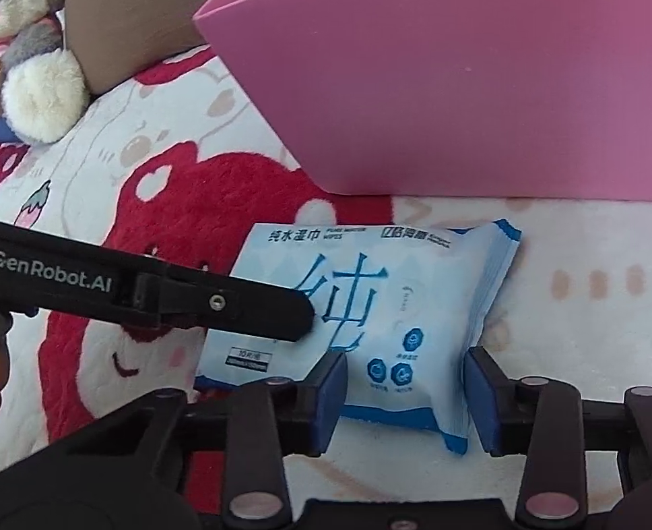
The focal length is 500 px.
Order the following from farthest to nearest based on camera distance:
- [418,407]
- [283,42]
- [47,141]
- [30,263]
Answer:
[47,141]
[283,42]
[418,407]
[30,263]

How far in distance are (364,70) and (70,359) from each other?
236 millimetres

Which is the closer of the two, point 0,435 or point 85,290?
point 85,290

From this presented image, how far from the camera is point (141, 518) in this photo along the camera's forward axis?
5.6 cm

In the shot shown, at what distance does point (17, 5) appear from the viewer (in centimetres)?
48.7

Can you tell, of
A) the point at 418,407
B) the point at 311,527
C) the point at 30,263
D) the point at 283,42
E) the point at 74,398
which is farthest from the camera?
the point at 74,398

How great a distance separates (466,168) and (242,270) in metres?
0.102

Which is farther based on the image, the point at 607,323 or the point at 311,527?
the point at 607,323

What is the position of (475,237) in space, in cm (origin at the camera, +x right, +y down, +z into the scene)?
(5.2, -1.0, 17.1)

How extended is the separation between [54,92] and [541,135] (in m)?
0.576

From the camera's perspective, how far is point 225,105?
35.9 centimetres

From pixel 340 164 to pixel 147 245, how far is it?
0.143 meters

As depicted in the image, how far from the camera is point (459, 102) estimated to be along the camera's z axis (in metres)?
0.159

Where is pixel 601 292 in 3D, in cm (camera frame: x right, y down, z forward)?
(9.3, 1.0, 15.1)

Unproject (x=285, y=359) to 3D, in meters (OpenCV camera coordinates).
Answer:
(-0.014, 0.032, 0.170)

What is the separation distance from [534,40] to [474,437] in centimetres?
12.1

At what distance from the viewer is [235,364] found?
18.2 cm

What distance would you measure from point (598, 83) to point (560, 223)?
0.063m

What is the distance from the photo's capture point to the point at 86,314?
121mm

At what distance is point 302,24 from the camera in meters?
0.156

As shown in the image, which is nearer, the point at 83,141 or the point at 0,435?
the point at 0,435

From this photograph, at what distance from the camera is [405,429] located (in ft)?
0.514

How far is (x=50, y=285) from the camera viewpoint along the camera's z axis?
0.379ft
